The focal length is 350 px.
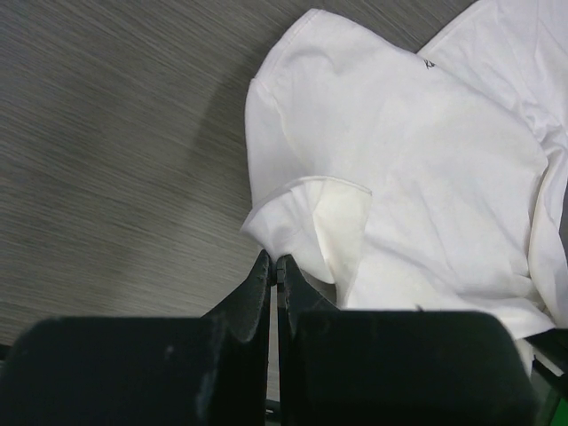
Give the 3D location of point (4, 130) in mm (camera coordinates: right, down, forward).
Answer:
(-206, -63, 254)

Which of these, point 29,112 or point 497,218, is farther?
point 497,218

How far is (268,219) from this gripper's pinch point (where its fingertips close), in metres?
0.021

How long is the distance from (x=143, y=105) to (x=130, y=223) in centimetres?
9.9

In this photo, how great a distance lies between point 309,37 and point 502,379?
33.7 cm

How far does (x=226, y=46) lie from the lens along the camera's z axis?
31.1 centimetres

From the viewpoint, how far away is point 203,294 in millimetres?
320

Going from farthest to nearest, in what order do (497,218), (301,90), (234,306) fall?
(497,218) → (301,90) → (234,306)

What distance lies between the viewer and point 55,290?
0.900 ft

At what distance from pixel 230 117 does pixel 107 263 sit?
0.164 metres

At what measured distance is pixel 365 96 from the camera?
1.158ft

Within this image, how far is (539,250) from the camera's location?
47.4 cm

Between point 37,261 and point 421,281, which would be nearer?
point 37,261

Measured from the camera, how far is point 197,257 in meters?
0.316

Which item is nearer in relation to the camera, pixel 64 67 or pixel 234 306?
pixel 234 306

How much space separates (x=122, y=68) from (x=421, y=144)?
0.309 meters

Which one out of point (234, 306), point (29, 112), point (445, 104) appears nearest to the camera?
point (234, 306)

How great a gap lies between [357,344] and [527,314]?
536 millimetres

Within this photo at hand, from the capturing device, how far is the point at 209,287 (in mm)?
322

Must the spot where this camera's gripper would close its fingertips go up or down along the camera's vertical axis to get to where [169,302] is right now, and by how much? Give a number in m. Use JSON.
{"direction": "down", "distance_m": 0.059}

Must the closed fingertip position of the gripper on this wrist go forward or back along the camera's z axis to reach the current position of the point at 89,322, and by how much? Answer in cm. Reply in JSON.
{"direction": "back", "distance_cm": 11.6}

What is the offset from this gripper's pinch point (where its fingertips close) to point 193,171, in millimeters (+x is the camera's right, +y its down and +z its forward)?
(-78, -56, 159)

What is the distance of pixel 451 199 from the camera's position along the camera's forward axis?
1.375 ft

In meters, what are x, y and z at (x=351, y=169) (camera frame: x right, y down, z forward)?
(0.068, -0.047, 0.360)

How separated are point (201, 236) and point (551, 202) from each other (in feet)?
1.596

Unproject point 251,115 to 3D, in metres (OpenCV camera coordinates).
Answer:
(-0.028, -0.083, 0.292)

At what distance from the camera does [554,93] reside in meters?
0.489
